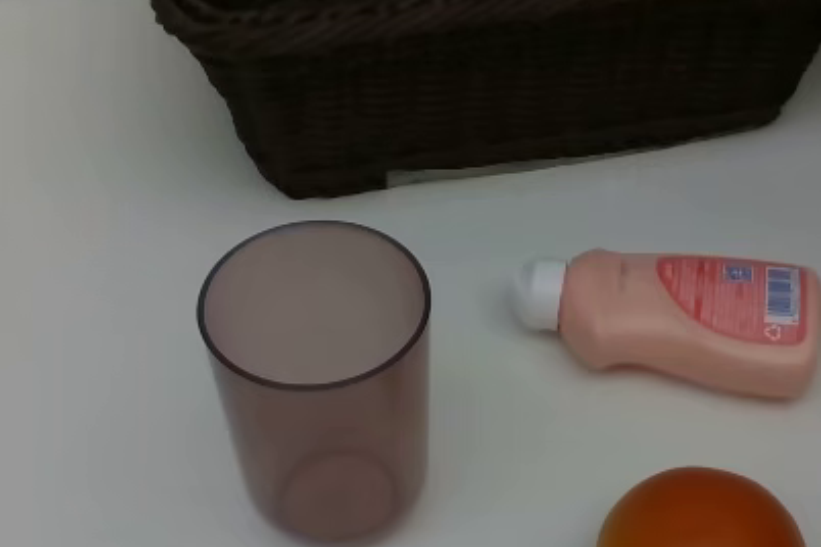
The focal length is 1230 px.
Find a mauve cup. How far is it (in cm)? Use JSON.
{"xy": [313, 313], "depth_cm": 39.0}
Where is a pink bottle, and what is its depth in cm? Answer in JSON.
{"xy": [721, 323], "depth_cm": 44.8}
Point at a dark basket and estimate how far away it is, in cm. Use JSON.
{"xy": [364, 62], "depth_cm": 46.4}
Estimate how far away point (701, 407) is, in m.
0.466
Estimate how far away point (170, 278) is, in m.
0.504
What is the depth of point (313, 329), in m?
0.391
